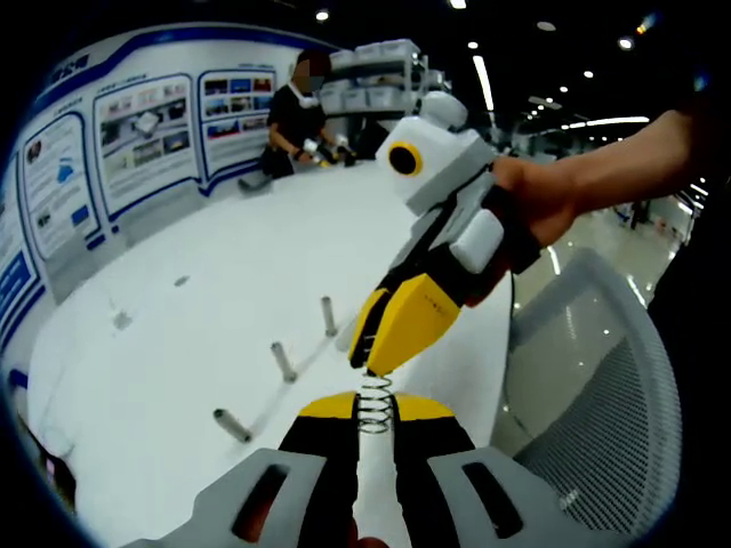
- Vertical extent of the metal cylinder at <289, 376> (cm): 5.7
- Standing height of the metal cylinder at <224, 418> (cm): 5.7
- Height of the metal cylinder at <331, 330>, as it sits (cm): 5.5
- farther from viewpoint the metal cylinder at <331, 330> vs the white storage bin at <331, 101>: white storage bin
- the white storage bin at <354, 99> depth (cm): 207.2
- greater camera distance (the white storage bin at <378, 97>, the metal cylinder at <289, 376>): white storage bin
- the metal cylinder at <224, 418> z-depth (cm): 15.2
